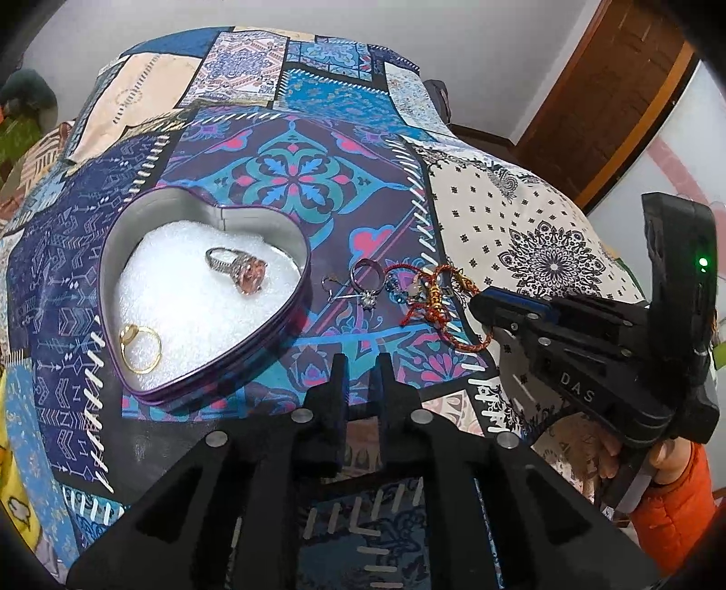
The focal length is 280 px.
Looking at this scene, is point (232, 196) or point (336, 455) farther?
point (232, 196)

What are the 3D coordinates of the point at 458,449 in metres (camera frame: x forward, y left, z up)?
(0.062, -0.025, -0.041)

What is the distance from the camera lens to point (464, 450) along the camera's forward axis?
0.202 feet

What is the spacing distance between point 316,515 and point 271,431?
0.175 ft

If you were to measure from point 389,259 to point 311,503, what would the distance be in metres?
0.141

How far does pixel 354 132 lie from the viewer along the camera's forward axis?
0.703 ft

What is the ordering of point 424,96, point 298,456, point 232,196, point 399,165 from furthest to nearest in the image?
point 424,96 → point 399,165 → point 232,196 → point 298,456

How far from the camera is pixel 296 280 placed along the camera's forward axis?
0.372ft

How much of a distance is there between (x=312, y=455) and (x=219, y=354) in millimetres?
49

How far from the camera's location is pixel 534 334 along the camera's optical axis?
127 mm

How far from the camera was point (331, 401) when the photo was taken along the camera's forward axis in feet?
0.279

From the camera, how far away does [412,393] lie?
92mm

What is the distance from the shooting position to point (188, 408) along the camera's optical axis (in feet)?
0.310

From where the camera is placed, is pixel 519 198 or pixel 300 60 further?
pixel 300 60

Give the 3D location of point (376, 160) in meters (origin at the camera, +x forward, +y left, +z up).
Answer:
(0.196, -0.009, 0.100)

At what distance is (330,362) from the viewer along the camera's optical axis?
131mm

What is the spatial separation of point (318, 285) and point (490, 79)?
1.898 meters

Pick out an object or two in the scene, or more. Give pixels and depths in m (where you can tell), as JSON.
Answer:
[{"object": "purple heart-shaped tin", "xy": [109, 254]}, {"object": "small hook earring", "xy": [331, 286], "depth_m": 0.152}, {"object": "silver ring", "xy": [365, 282]}, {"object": "wooden door", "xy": [613, 91]}, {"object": "pink stone", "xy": [238, 270], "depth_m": 0.105}, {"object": "gold ring", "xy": [141, 347]}]
